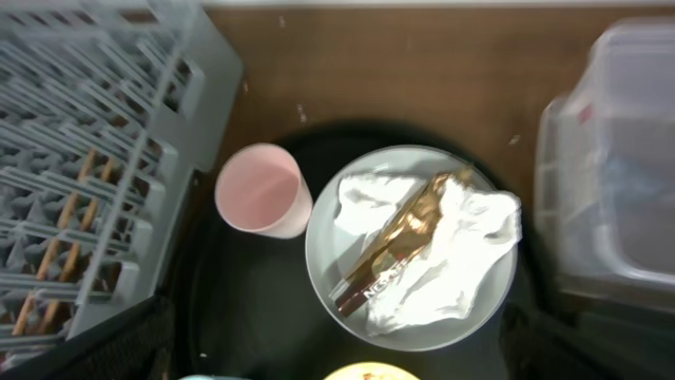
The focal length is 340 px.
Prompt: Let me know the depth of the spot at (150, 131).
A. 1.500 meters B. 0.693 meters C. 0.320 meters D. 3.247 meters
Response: C

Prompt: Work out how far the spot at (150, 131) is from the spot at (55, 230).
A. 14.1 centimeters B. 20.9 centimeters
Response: B

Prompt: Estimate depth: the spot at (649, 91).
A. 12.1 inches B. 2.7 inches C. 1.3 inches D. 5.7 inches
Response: A

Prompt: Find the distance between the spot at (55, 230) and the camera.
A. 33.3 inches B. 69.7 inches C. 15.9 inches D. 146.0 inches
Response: C

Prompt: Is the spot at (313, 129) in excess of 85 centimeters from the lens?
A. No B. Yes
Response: A

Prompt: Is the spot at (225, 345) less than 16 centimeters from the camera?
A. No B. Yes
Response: A

